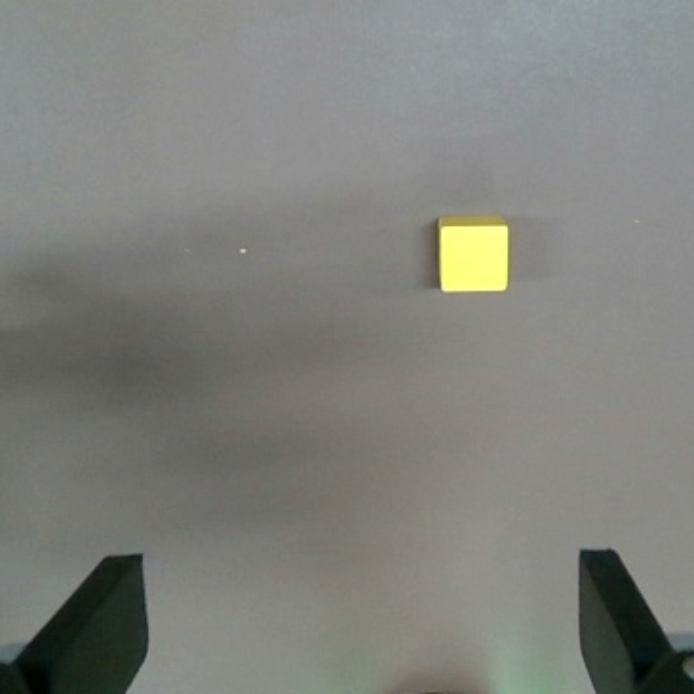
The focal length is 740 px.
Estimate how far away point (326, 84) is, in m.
0.557
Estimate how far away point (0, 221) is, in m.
0.587
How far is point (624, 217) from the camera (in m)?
0.582
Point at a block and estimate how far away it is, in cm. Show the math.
Position in the image: (474, 255)
Endpoints: (473, 217), (473, 291)
Size in pixels = 291 - 217 = 74 px
Physical size ~ 5.5 cm
Depth = focal length * physical size / size in pixels = 740 * 5.5 / 74 = 55.0 cm
